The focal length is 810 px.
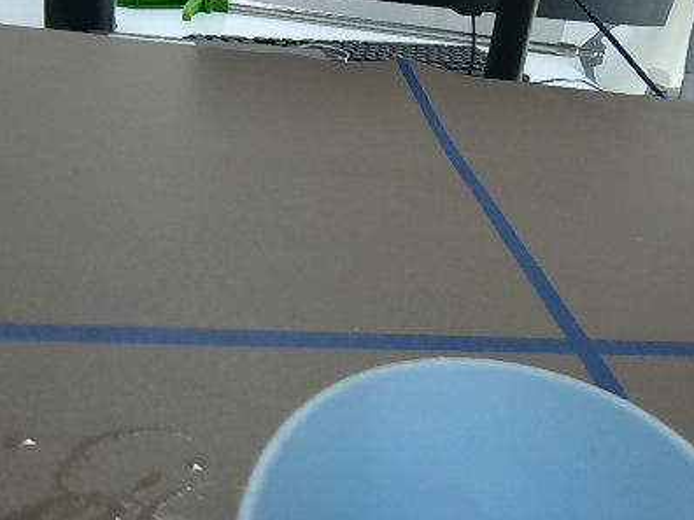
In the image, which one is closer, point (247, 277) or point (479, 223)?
point (247, 277)

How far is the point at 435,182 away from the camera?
457mm

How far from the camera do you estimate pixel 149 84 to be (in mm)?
534

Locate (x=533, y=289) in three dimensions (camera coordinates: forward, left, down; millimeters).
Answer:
(363, -84, 13)

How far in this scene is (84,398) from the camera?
261 mm

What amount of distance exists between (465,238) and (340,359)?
127 millimetres

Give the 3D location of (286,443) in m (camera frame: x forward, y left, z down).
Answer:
(0.156, 0.011, 0.035)

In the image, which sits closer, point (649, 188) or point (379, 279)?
point (379, 279)

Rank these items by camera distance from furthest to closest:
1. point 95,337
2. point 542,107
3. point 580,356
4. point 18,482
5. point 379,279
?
point 542,107
point 379,279
point 580,356
point 95,337
point 18,482

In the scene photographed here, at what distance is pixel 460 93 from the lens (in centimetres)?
62.4

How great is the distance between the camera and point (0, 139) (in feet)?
1.393

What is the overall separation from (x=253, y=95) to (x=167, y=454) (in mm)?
347

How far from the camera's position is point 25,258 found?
328mm

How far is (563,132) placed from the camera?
57.8 centimetres

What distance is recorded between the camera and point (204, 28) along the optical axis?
3.543 ft

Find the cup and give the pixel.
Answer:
[512,513]

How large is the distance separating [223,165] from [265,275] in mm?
115

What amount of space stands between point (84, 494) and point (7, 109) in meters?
0.303
